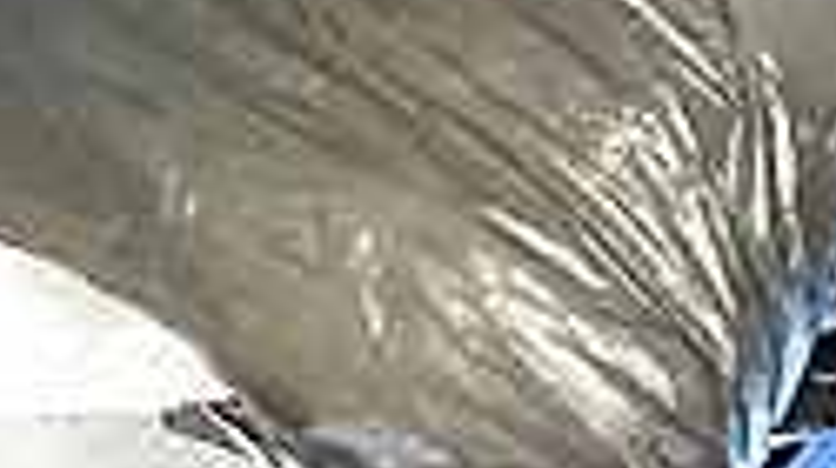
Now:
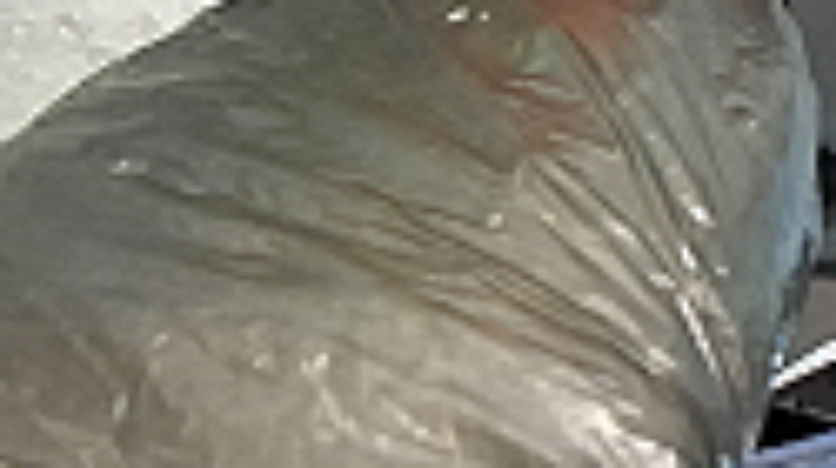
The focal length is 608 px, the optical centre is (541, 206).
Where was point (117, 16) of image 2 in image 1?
out of view
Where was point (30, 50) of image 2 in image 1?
out of view
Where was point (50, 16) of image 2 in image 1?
out of view
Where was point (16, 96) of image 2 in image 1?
out of view
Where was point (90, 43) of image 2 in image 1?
out of view
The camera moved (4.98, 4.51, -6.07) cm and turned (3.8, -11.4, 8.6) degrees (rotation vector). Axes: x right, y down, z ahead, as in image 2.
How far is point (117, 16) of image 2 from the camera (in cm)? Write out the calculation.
In image 1: out of view, so can't triangulate
Depth ≈ 64.1 cm
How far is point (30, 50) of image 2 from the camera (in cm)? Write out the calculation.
In image 1: out of view, so can't triangulate
Depth ≈ 61.7 cm
